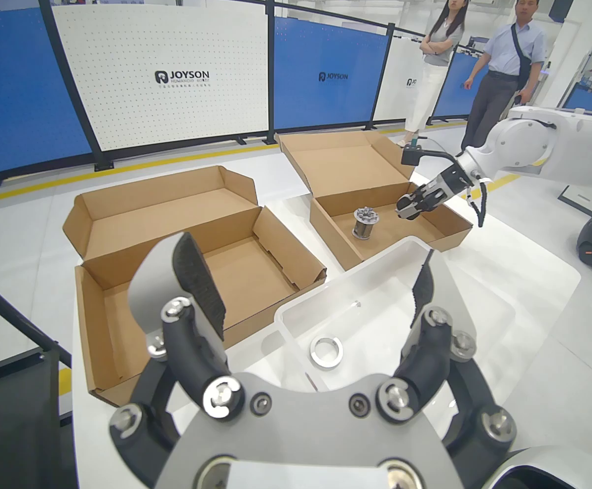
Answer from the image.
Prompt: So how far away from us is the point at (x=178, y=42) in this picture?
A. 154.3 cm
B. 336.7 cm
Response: A. 154.3 cm

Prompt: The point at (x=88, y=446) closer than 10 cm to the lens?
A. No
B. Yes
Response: A. No

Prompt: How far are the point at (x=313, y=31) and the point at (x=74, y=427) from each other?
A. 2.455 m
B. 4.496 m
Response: A. 2.455 m

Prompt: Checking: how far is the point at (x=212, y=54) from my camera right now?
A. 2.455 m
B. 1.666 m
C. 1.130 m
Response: B. 1.666 m

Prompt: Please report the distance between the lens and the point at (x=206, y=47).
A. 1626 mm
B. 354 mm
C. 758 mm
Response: A. 1626 mm

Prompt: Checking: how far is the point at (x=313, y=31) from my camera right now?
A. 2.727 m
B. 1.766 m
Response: B. 1.766 m

